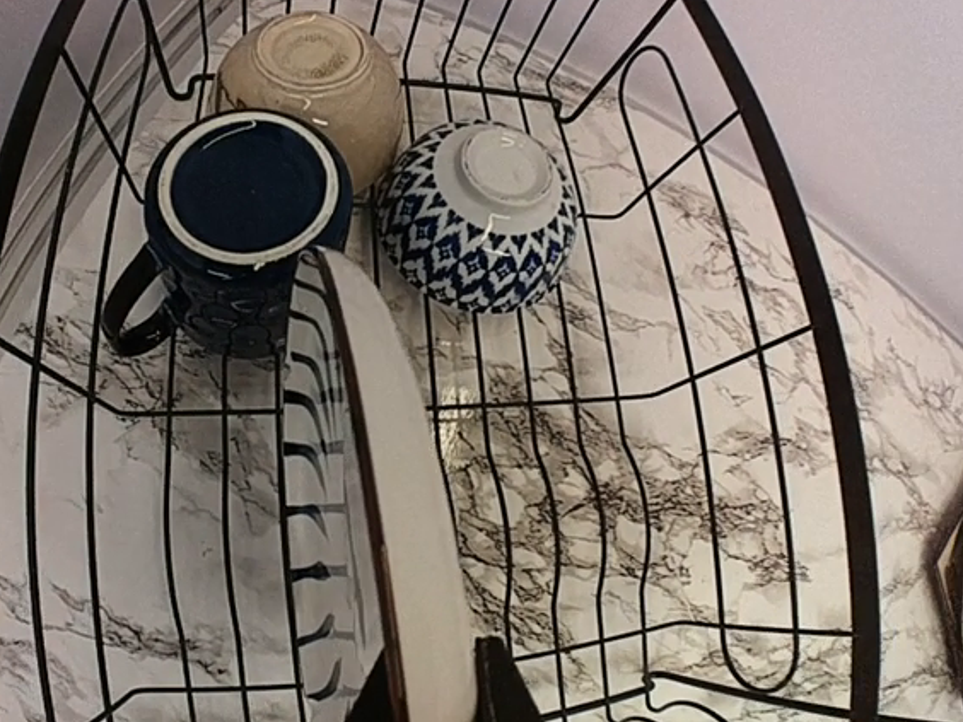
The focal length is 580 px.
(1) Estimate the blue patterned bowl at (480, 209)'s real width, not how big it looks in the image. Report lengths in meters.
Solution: I'd put it at 0.104 meters.
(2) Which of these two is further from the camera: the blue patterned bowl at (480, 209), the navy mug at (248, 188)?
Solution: The blue patterned bowl is the more distant one.
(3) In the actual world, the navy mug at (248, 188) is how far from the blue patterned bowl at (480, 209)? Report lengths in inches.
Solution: About 4.5 inches.
